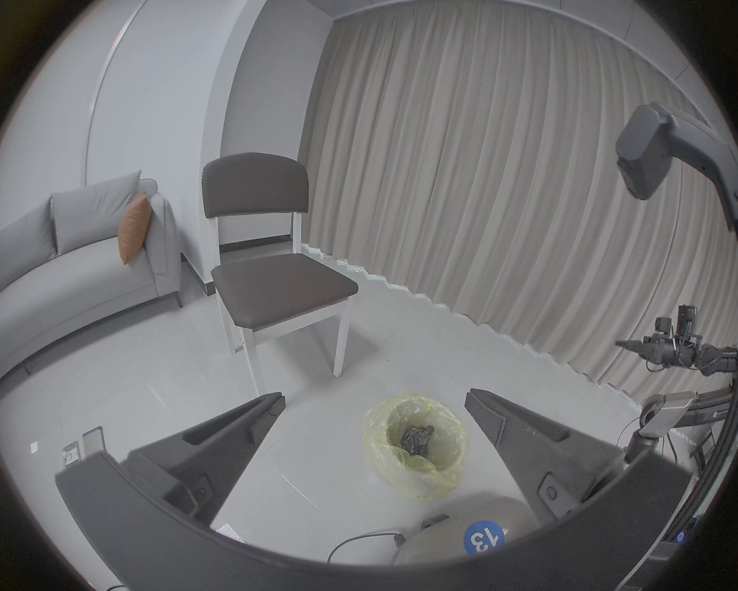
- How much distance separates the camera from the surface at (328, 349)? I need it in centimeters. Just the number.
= 95.6
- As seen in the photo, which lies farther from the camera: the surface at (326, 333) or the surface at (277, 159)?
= surface at (326, 333)
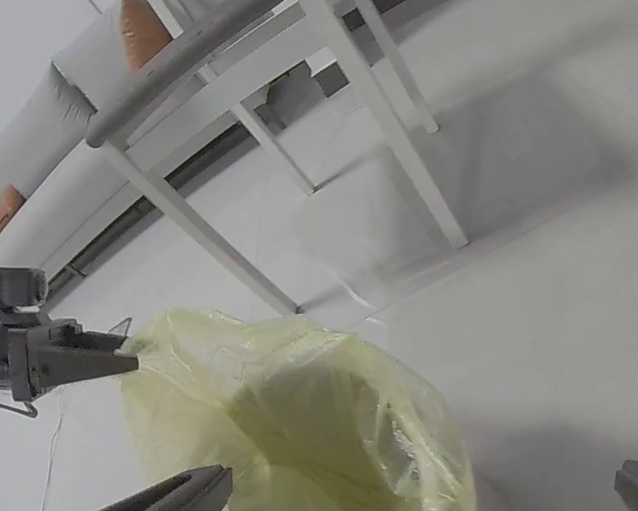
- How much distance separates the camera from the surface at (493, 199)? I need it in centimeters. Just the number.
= 62.4
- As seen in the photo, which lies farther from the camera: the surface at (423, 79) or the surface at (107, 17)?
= surface at (107, 17)
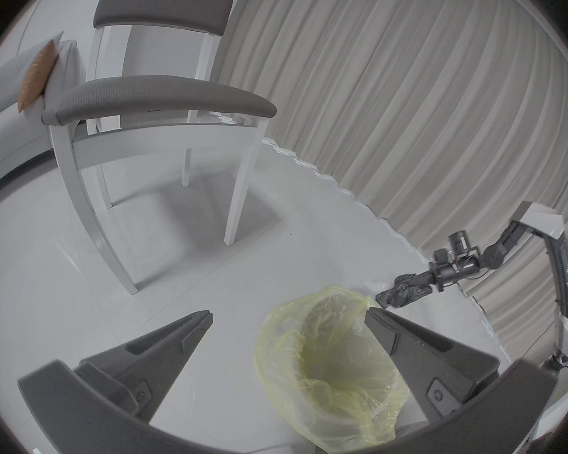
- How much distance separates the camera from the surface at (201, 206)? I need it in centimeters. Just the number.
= 63.7
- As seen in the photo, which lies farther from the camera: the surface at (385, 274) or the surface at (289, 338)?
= surface at (385, 274)
